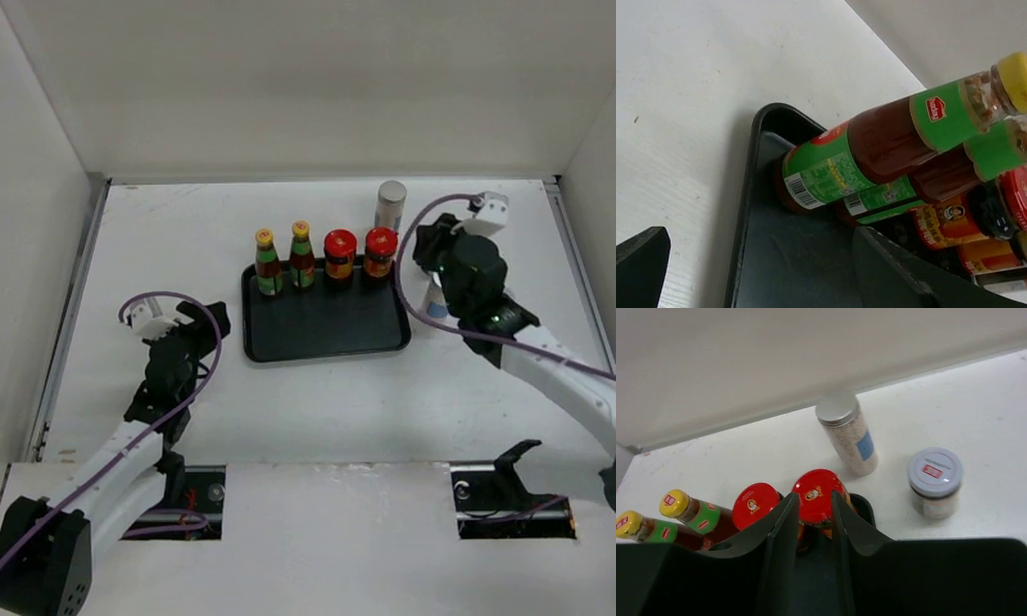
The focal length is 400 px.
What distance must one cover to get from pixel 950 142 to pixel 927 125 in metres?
0.018

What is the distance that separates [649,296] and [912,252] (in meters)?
0.324

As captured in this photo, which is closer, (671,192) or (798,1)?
(671,192)

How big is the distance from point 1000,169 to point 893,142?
0.299 feet

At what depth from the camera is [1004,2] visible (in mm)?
582

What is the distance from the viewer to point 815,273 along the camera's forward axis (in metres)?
0.326

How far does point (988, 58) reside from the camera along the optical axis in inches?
25.72

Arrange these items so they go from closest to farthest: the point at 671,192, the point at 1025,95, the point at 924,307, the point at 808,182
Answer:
the point at 924,307
the point at 1025,95
the point at 671,192
the point at 808,182

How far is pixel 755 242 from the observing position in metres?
0.290

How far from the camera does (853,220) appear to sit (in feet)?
1.212

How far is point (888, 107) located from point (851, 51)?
265 millimetres

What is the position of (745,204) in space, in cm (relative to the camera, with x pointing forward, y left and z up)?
(26.9, 5.2, -3.4)

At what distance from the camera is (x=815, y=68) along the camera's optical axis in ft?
1.448

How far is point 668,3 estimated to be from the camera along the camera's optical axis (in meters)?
0.314

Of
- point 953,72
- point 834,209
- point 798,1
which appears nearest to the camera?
point 834,209

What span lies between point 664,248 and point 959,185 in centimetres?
23.8

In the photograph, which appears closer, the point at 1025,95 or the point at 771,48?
the point at 1025,95

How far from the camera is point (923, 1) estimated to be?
1.939ft

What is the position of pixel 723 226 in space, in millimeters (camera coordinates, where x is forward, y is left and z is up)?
(275, 69, -51)

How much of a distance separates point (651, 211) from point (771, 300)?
0.355 ft

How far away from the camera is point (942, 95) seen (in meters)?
0.250

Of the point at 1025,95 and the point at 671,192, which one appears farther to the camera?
the point at 671,192

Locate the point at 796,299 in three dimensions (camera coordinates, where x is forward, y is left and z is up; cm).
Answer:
(30.0, 1.9, -11.2)
